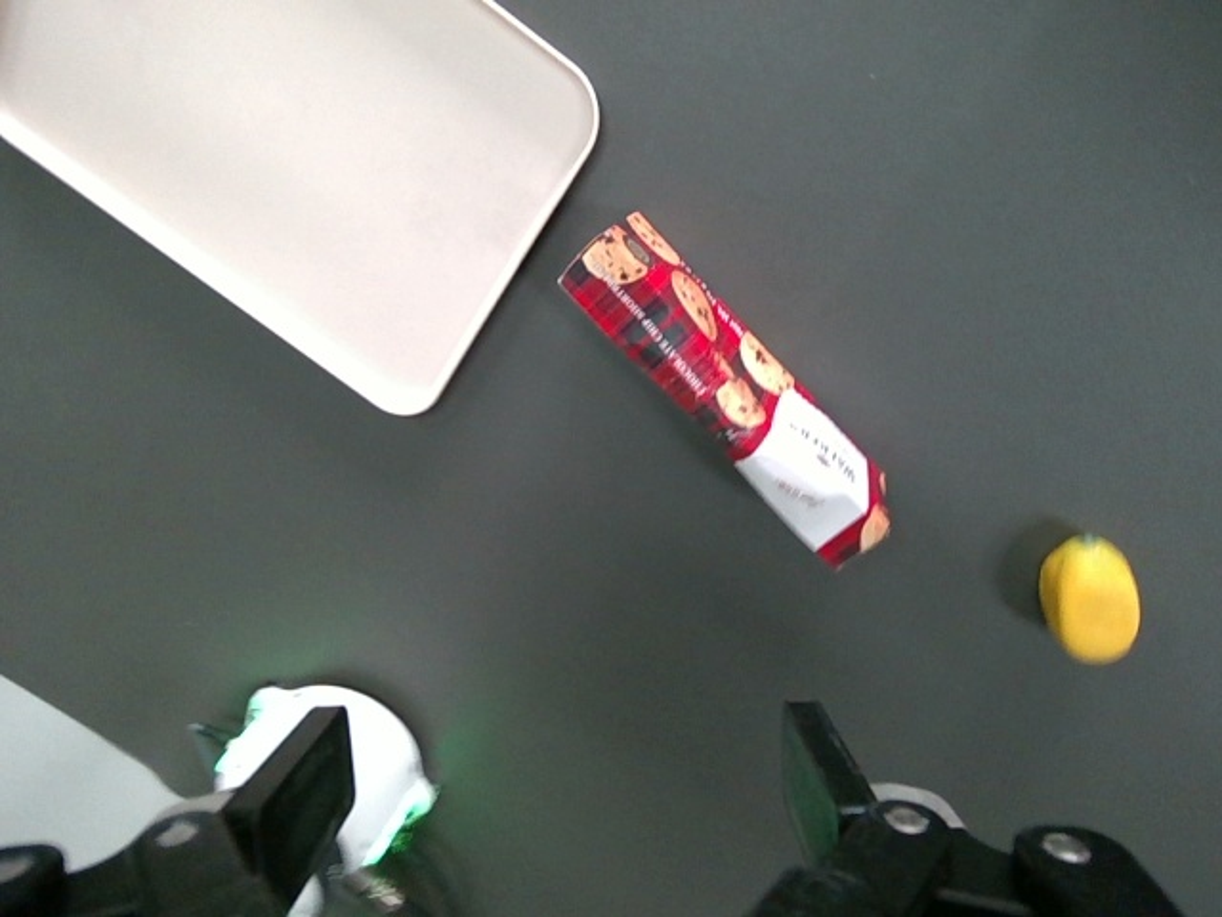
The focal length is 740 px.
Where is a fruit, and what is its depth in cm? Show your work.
Position in the image: (1089, 600)
Edges: (1089, 533), (1089, 663)
Apparent size = 663 - 533 = 130 px
Physical size ≈ 8.5 cm
Distance = focal length * physical size / apparent size = 740 * 8.5 / 130 = 48.4 cm
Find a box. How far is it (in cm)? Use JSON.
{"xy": [726, 390], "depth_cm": 41.7}
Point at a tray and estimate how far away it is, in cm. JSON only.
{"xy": [287, 191], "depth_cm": 49.2}
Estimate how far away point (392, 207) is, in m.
0.48
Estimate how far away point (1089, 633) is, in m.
0.47
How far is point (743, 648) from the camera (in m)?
0.56
